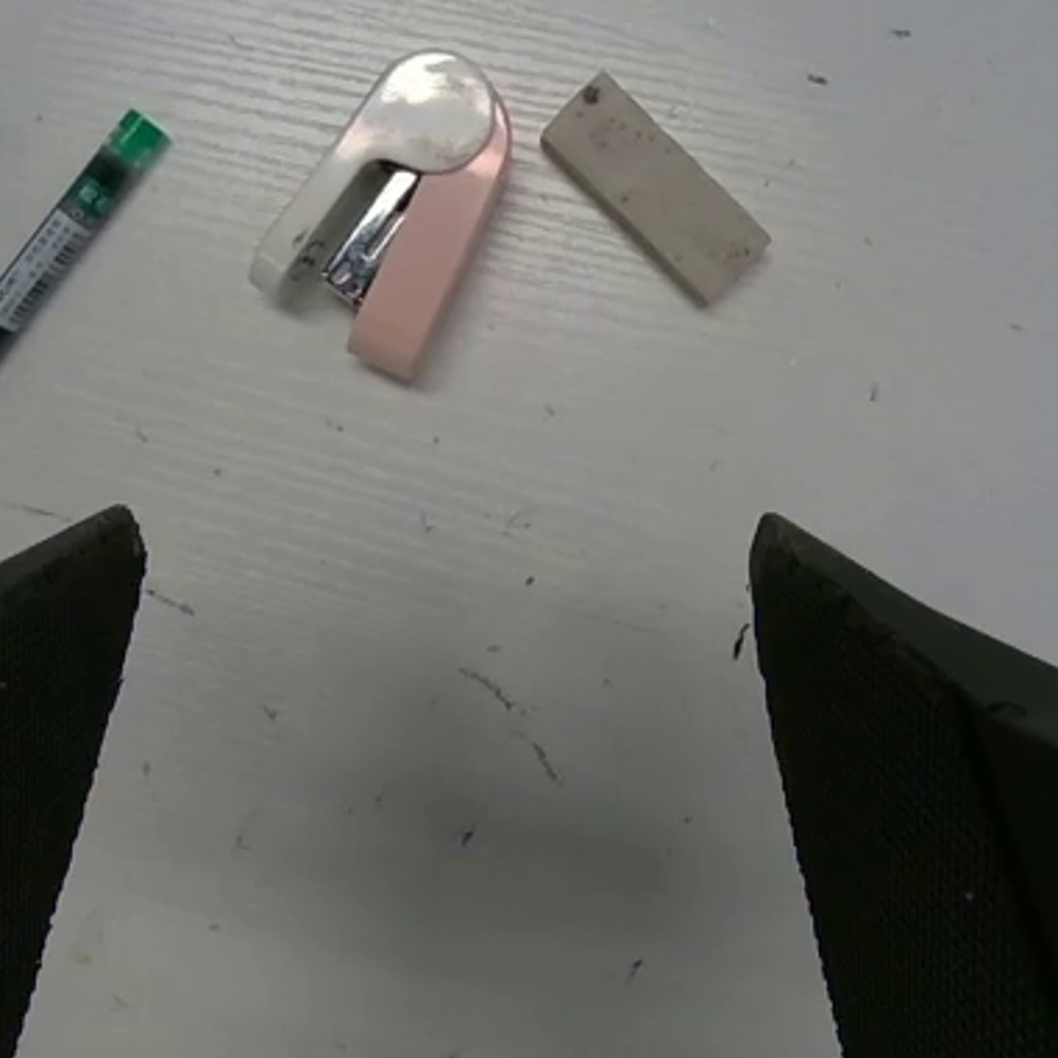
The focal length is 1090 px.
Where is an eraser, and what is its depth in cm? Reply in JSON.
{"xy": [602, 137], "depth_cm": 24.2}
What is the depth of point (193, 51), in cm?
25.5
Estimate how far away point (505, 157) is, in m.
0.23
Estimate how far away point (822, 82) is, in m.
0.25
